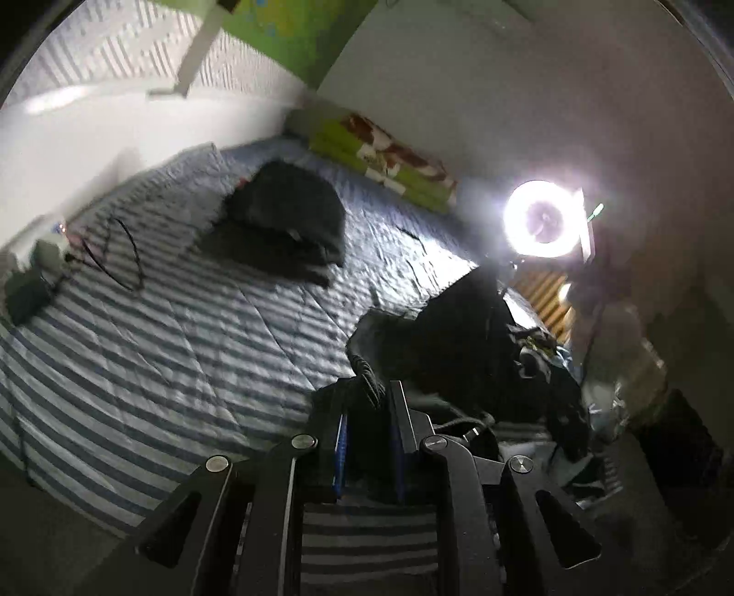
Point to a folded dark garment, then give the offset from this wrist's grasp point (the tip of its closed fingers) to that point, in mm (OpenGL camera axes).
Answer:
(285, 225), offset (-115, 153, -238)

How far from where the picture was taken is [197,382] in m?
0.237

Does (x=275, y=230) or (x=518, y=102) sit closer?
(x=275, y=230)

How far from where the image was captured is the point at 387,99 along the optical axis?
1348 millimetres

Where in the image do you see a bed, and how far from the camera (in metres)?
(152, 358), 0.221 metres

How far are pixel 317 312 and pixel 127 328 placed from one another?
0.266m

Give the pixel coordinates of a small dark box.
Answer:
(25, 298)

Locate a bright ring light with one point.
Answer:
[544, 220]

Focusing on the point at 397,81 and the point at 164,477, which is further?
the point at 397,81

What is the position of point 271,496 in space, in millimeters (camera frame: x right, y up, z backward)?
(-24, -46, -56)

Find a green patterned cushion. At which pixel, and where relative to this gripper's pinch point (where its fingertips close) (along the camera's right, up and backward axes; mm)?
(386,163), offset (110, 924, -1413)

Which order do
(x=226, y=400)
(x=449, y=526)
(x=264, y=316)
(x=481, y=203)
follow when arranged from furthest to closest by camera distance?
(x=481, y=203)
(x=264, y=316)
(x=226, y=400)
(x=449, y=526)

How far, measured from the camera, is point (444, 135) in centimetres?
143.7

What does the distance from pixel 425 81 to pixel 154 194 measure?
1595 mm

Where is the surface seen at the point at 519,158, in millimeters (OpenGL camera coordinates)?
(951, 950, -1397)

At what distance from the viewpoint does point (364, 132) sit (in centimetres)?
144.0

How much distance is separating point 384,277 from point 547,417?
45.6 cm

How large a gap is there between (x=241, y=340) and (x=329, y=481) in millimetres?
272

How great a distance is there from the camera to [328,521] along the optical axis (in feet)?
0.658

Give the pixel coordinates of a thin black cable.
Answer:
(102, 267)

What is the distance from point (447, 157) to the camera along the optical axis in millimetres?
1524

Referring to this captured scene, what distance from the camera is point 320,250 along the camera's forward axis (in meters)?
0.411

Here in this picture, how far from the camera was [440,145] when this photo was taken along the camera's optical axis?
1.482 m
